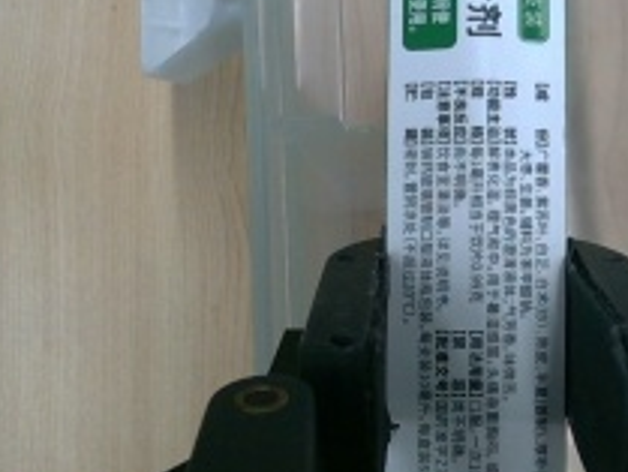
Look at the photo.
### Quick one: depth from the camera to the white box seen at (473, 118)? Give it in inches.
About 3.8 in.

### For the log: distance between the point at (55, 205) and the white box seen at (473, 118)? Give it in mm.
Just about 176 mm.

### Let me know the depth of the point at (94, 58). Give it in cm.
Estimated at 23.8 cm.

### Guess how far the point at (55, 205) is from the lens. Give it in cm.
The camera is 23.4 cm from the point at (55, 205).

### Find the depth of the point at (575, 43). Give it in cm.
20.9 cm.

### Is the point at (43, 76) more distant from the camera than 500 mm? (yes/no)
no

